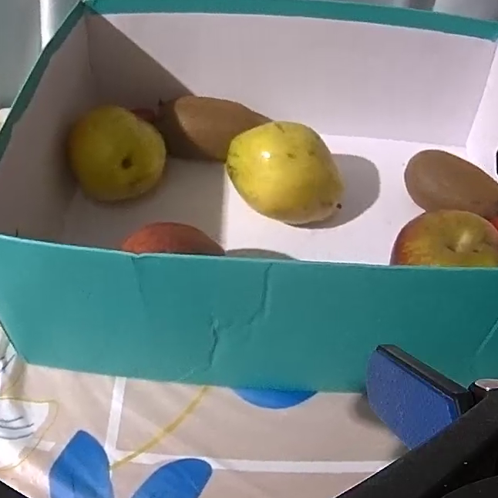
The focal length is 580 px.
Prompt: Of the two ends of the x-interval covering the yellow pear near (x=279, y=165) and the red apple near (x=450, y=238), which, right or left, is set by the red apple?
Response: Right

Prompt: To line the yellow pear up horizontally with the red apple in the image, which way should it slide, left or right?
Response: Right

